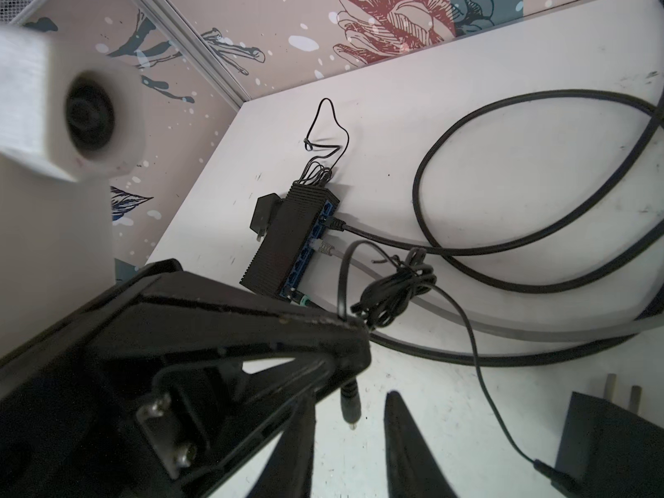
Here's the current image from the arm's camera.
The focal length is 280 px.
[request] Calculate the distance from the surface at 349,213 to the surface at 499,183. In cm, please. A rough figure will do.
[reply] Close to 16 cm.
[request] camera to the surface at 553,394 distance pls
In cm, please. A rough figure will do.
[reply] About 17 cm.
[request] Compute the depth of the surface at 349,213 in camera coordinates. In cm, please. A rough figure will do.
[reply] About 34 cm from the camera.
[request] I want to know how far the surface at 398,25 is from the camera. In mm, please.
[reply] Depth: 434 mm.
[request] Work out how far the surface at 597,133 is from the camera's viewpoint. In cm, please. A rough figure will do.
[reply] Looks like 22 cm.
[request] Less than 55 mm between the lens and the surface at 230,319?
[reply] No
